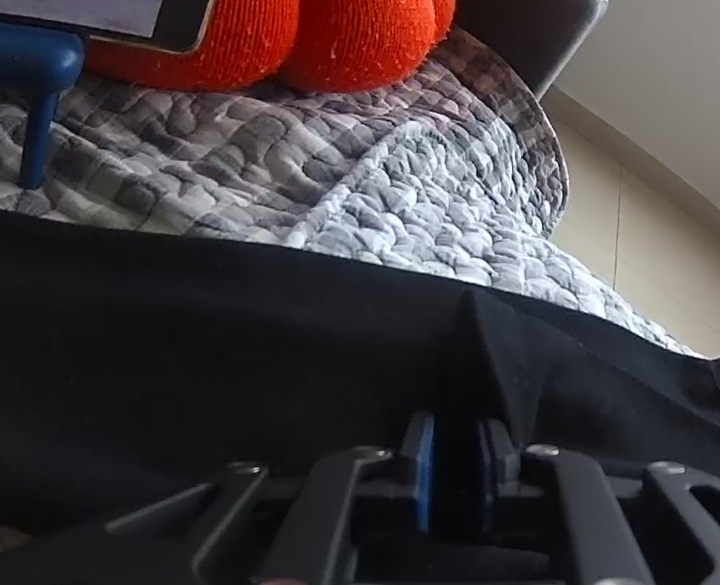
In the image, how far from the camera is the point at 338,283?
183 millimetres

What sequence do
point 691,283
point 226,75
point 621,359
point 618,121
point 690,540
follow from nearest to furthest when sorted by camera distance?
point 690,540, point 621,359, point 226,75, point 691,283, point 618,121

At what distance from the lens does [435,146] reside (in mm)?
333

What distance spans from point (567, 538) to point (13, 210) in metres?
0.187

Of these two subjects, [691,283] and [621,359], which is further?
[691,283]

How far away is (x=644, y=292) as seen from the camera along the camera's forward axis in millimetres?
1250

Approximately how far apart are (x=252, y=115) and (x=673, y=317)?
126.6 cm

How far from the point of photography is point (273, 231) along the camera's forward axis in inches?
8.79

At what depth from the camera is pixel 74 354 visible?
144mm

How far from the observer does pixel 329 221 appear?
0.746 feet

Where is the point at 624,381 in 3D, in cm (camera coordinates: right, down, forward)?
(9.6, 3.3, 19.4)

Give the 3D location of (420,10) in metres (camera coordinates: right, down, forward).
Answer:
(0.031, -0.163, 0.306)

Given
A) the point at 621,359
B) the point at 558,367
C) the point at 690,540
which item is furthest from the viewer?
the point at 621,359

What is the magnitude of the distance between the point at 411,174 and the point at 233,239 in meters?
0.141

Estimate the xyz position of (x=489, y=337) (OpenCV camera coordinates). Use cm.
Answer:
(3.8, 1.3, 16.7)

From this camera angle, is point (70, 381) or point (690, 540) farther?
point (70, 381)

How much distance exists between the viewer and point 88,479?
118 millimetres

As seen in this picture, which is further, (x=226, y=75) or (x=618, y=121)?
(x=618, y=121)

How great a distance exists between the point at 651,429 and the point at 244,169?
201 mm

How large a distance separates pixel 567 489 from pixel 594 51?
1979mm

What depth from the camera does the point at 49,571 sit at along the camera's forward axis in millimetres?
65

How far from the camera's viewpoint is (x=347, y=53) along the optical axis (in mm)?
285

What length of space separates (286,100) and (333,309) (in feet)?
0.583
